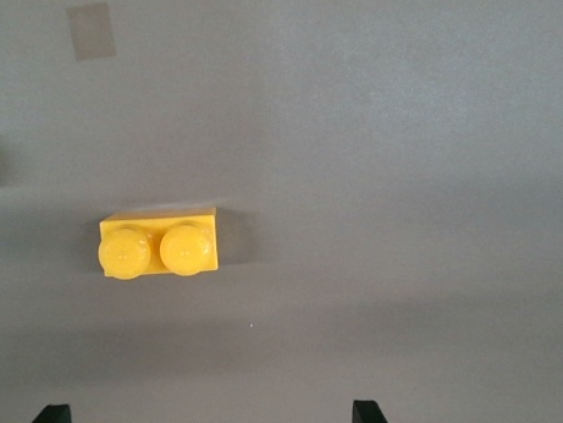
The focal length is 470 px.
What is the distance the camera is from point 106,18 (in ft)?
0.879

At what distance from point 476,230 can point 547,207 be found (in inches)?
1.92

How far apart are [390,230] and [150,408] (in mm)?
195

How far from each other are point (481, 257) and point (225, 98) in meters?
0.194

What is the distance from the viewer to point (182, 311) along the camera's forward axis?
0.296 m

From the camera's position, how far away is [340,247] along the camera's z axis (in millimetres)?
304

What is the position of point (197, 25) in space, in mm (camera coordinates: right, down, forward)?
(-49, -108, 275)

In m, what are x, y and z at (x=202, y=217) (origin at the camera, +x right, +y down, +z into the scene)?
(-0.044, 0.003, 0.257)

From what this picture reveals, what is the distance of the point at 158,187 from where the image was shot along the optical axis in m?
0.285

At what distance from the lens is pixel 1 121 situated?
267 mm

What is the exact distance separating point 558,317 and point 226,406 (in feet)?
0.763

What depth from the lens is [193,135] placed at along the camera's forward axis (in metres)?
0.283

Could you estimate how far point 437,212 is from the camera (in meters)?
0.310

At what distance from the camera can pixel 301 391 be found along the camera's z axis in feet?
1.029

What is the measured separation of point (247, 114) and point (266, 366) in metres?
0.162

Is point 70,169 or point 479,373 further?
point 479,373

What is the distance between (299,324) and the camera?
0.307 meters

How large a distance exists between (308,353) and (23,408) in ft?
0.624

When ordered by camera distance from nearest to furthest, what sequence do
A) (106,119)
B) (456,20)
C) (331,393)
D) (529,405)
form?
(106,119), (456,20), (331,393), (529,405)

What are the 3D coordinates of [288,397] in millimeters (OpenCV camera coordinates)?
(5, 125, 313)

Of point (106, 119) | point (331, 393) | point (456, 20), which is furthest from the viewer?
point (331, 393)

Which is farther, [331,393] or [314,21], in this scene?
[331,393]
